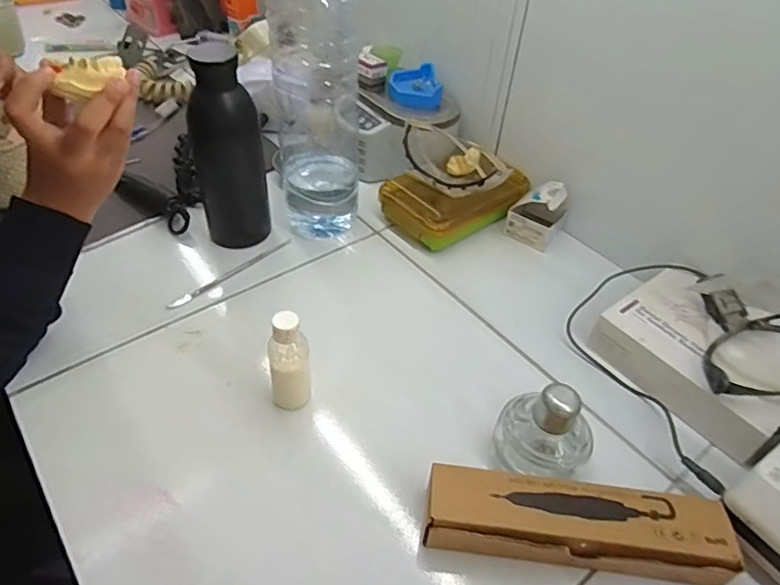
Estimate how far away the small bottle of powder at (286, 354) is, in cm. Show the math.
Opposite edges: (286, 310), (291, 410)
Physical size ≈ 8.3 cm
Apparent size = sqrt((291 - 286)^2 + (410 - 310)^2) = 100 px
Focal length ≈ 550 px
Depth = focal length * physical size / apparent size = 550 * 8.3 / 100 = 45.6 cm
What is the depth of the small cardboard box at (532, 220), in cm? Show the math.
Opposite edges: (557, 180), (525, 244)
Physical size ≈ 8.5 cm
Apparent size = sqrt((557 - 525)^2 + (244 - 180)^2) = 72 px
Depth = focal length * physical size / apparent size = 550 * 8.5 / 72 = 64.9 cm
